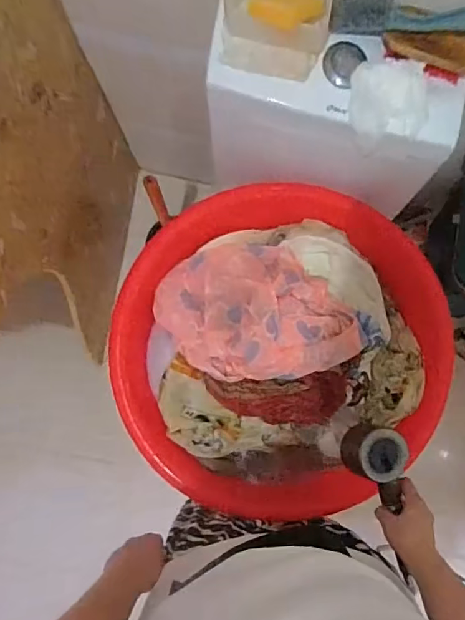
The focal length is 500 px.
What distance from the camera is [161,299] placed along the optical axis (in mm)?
819

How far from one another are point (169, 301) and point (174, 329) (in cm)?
4.3

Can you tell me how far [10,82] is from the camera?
30.15 inches

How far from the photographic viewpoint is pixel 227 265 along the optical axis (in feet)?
2.78

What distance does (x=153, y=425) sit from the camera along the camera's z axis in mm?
816

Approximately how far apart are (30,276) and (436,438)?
1215mm

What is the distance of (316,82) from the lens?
0.70 m

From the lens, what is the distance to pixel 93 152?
1.10m

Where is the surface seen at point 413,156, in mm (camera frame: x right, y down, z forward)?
(287, -232, 783)

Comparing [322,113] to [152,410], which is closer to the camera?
[322,113]

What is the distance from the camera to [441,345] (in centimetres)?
79.7

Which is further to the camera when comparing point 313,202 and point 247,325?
point 313,202

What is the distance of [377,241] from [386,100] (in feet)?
0.76

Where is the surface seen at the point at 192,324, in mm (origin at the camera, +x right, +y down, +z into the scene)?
(-55, 29, 799)

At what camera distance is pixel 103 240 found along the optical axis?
1225 mm

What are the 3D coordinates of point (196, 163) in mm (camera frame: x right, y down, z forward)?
(-83, -396, 1504)

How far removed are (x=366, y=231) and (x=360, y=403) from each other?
0.29 m

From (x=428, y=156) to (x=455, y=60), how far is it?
0.425 ft

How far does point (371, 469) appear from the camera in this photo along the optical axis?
62.0 centimetres

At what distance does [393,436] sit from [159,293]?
1.380 ft
